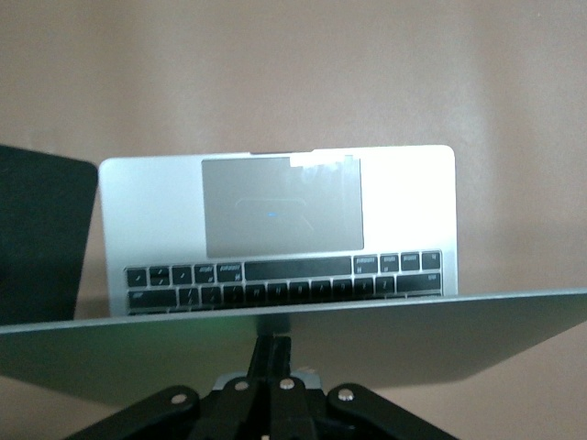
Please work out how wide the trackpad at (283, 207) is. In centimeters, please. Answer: I'd say 8.3 cm.
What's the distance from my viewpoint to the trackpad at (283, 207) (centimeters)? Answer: Approximately 30.5 cm.
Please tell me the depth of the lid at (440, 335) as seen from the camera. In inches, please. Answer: Maybe 7.8 in.
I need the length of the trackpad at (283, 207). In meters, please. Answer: Approximately 0.134 m.
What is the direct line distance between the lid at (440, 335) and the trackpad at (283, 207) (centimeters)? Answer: It's about 16.0 cm.
